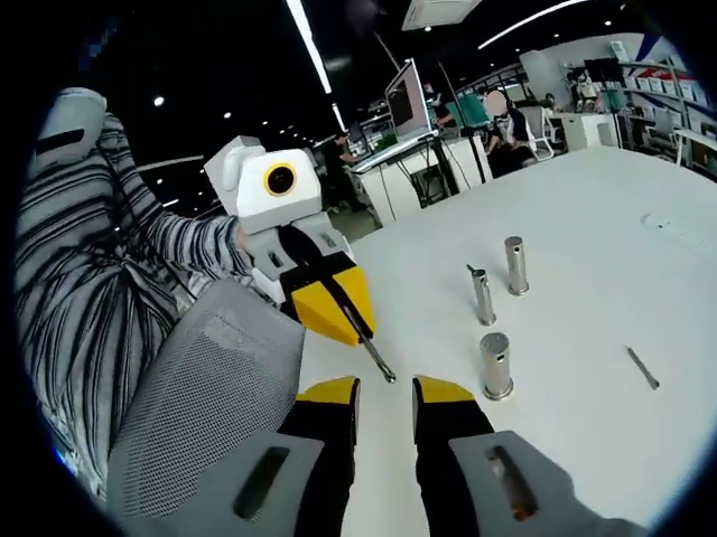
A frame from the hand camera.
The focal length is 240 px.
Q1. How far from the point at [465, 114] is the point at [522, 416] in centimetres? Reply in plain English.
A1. Estimated: 198.3 centimeters.

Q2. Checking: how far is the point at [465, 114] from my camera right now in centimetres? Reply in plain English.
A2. Maybe 144.6 centimeters.

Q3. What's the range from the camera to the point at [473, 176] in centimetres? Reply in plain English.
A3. It's 190.5 centimeters away.

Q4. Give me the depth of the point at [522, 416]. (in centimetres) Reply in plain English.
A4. Roughly 12.9 centimeters.

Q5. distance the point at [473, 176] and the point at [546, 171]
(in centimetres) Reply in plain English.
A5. Roughly 160.1 centimeters.

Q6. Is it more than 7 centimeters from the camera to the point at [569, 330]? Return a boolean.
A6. true

